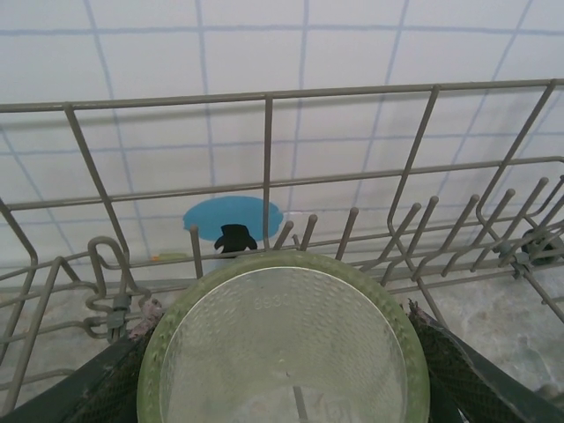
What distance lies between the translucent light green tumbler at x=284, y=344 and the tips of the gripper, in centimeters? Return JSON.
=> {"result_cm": 0.4}
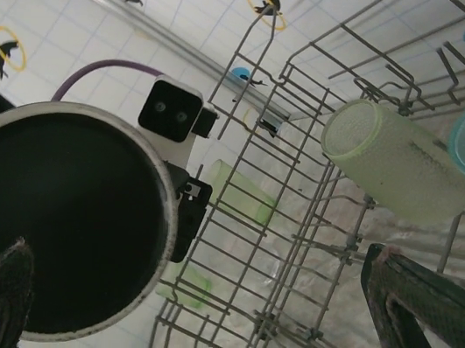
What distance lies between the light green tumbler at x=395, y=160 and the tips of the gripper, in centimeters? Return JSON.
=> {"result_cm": 23.3}
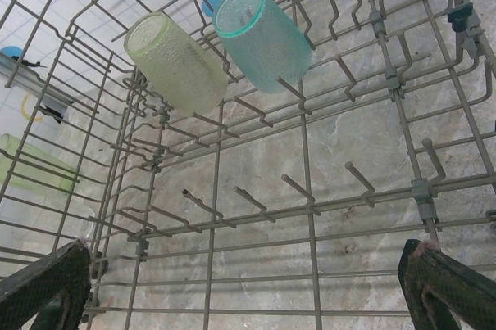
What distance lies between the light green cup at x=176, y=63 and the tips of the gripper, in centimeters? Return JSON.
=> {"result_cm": 27.6}
